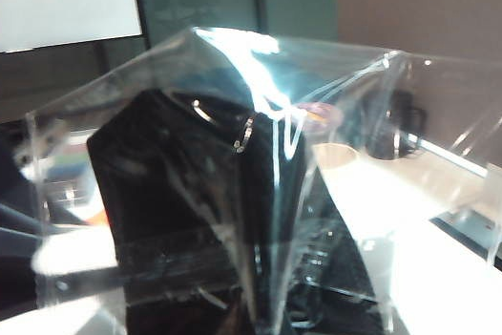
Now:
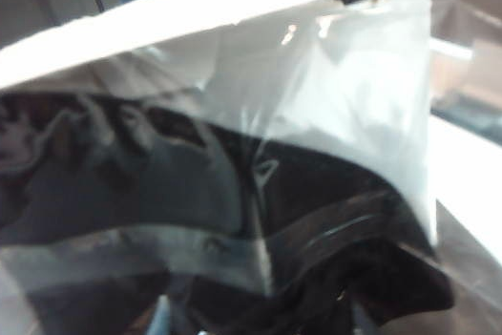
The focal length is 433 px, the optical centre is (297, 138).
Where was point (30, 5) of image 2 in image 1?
[88, 57]
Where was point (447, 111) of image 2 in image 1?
[458, 226]
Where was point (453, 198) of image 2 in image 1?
[453, 319]
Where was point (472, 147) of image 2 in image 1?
[477, 268]
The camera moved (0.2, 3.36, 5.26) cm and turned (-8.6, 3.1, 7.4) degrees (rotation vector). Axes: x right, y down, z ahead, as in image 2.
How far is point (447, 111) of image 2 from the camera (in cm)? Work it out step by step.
In image 1: (458, 226)
Lens distortion: small
With the camera's turn undone = (458, 226) rotated by (8.6, -3.1, -7.4) degrees = (435, 140)
Parallax in y = 140 - 111 = 29 px
Pixels from centre = 140 - 138 = 2 px
Depth = (focal length × move down - pixels from centre × move ahead) / parallax = (433 × 3.36 - 2 × 5.26) / 29 = (1454.88 - 10.52) / 29 = 1444.36 / 29 = 49.8 cm
